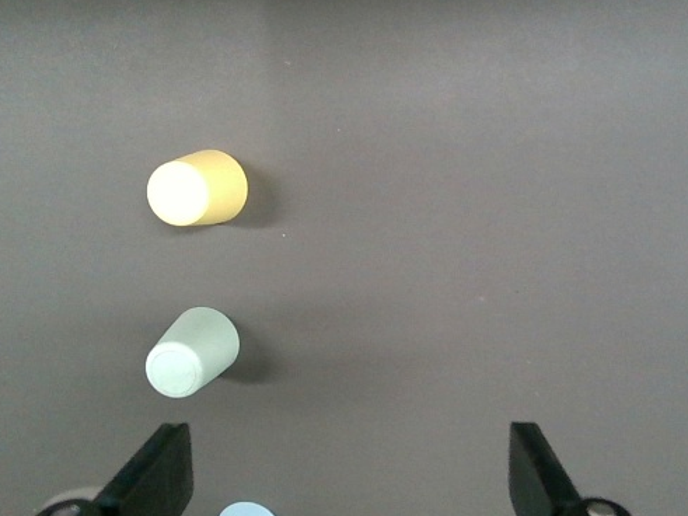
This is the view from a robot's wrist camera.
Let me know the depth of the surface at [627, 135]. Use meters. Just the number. 0.515
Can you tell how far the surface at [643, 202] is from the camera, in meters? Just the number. 0.526
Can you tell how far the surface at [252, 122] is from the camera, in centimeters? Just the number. 55.0
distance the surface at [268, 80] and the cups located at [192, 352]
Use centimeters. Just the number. 27.4
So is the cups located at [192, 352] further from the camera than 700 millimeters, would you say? No.
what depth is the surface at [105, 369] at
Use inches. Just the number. 24.5
